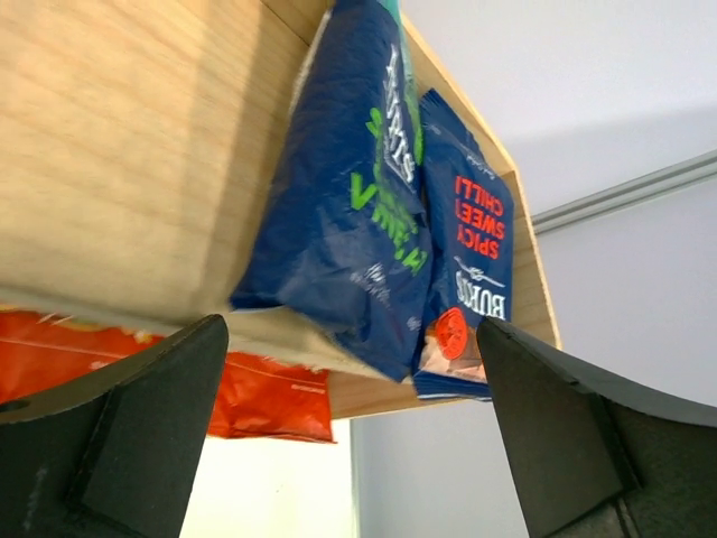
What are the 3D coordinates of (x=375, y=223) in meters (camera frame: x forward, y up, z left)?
(0.174, 0.020, -0.006)

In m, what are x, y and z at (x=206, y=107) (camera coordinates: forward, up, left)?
(0.182, 0.070, 0.064)

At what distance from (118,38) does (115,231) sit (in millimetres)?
76

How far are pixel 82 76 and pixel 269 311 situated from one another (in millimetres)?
101

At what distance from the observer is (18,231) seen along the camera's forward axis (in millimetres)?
113

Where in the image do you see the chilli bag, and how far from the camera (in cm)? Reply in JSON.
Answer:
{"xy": [475, 247], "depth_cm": 29.6}

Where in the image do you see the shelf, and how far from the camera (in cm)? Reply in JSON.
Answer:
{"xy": [123, 146], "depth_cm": 14.6}

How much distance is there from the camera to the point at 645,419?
67 mm

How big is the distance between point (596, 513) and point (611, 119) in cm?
60.4

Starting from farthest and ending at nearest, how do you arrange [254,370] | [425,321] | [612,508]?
[254,370] → [425,321] → [612,508]

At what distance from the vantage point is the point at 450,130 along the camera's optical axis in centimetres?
29.8

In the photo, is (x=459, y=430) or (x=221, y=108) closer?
(x=221, y=108)

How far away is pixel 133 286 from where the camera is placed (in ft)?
0.440

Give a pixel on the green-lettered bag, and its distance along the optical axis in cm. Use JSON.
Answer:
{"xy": [347, 224], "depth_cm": 16.3}

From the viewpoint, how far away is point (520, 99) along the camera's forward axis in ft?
1.723

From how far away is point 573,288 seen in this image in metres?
0.718

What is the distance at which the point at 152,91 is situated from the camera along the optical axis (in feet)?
0.531

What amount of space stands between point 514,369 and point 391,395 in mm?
289

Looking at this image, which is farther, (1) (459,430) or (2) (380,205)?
(1) (459,430)

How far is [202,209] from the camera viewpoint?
164mm
